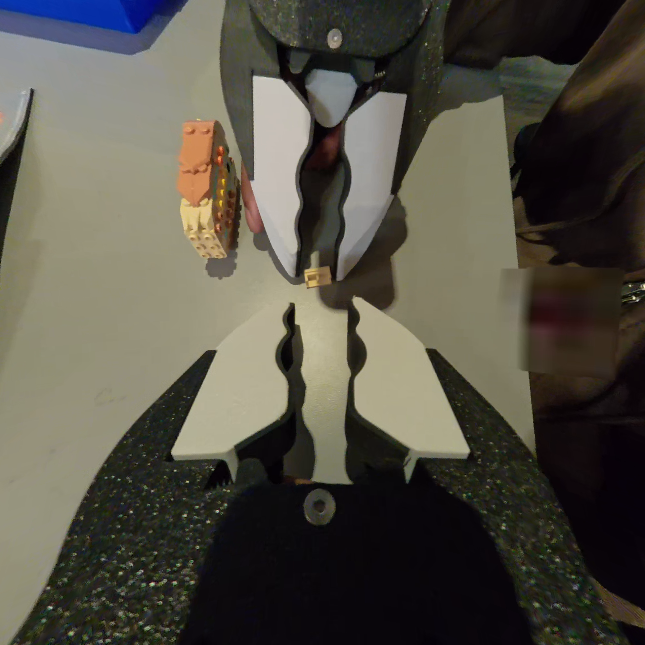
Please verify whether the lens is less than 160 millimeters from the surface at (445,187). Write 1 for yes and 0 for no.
0
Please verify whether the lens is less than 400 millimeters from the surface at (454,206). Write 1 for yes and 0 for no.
1
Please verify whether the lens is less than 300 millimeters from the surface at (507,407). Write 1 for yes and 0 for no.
1
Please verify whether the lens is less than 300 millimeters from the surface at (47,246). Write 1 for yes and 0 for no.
1
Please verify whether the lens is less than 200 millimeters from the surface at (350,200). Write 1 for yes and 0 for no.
1
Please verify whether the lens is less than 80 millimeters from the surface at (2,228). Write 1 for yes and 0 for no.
0
